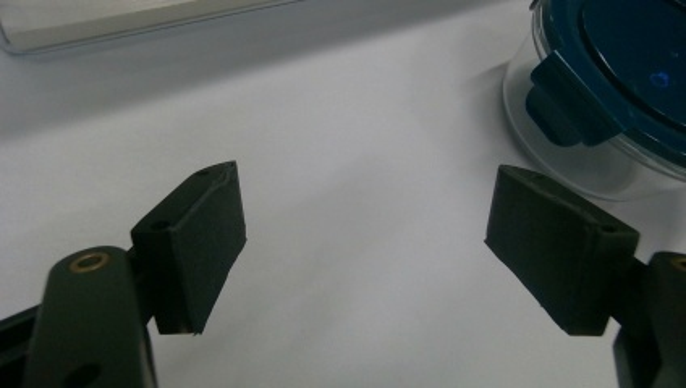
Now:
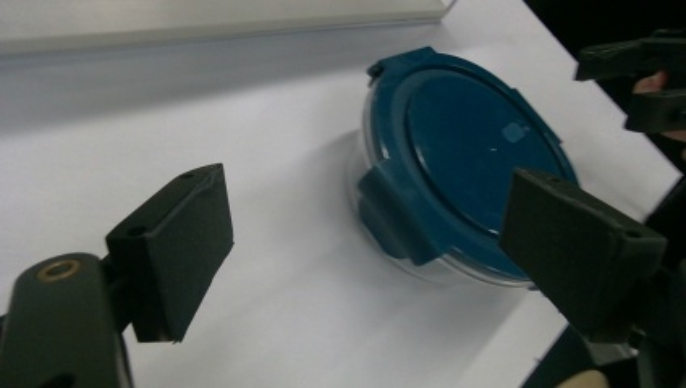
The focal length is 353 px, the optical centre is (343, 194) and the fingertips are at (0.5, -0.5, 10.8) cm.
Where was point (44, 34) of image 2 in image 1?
[99, 17]
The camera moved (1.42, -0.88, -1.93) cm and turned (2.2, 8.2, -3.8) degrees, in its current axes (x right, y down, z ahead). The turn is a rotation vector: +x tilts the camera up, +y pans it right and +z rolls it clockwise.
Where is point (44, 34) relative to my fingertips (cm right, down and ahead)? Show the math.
Match in image 1: (99, 17)
Lens distortion: small
With the camera's turn undone = (99, 17) rotated by (-2.2, -8.2, 3.8) degrees = (36, -5)
Disparity in y = -5 − 34 = -39 px
Pixels from centre = -5 − 194 = -199 px
Depth = (focal length × move down − pixels from centre × move ahead) ÷ disparity = (353 × (-0.88) − (-199) × (-1.93)) ÷ (-39) = (-310.64 − 384.07) ÷ (-39) = -694.71 ÷ (-39) = 17.8 cm
Right of the camera ≈ -15.2 cm
Down from the camera ≈ -8.2 cm
Offset = (right, down, depth) − fingertips = (-15.2, -8.2, 17.8) − (0.5, -0.5, 10.8) = (-15.7, -7.7, 7.0) cm
Between the fingers? no
